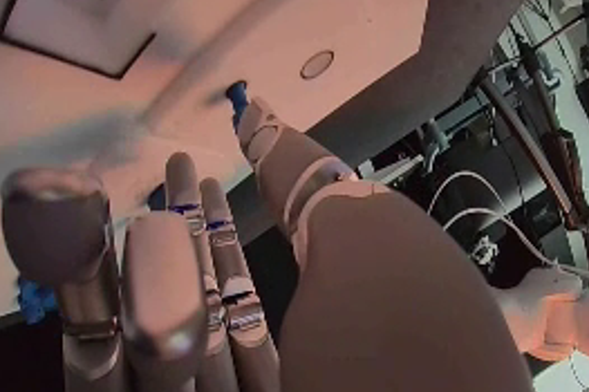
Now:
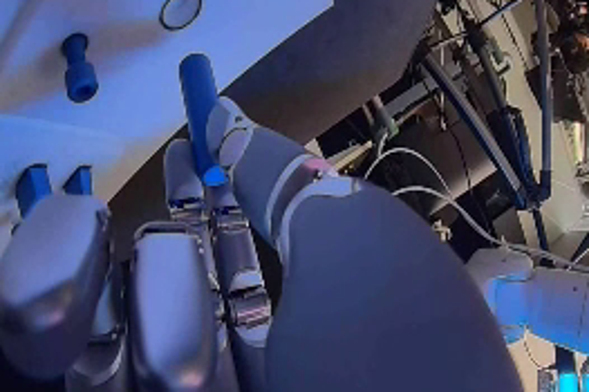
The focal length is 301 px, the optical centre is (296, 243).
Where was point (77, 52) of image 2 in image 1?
[240, 96]
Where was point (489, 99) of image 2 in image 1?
[541, 119]
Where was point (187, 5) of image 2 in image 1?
[322, 61]
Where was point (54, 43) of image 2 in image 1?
[221, 87]
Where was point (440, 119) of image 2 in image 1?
[490, 135]
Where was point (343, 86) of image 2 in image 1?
[410, 111]
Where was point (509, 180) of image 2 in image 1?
[559, 198]
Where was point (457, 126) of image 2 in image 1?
[508, 142]
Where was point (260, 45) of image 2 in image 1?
[359, 85]
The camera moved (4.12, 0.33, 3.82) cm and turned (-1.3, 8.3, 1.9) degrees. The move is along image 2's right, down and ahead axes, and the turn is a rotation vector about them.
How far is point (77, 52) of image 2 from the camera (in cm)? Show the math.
In image 1: (240, 96)
Lens distortion: too large to triangulate
Depth ≈ 9.4 cm
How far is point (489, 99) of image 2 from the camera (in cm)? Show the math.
In image 1: (541, 119)
Lens distortion: too large to triangulate
Depth ≈ 62.5 cm
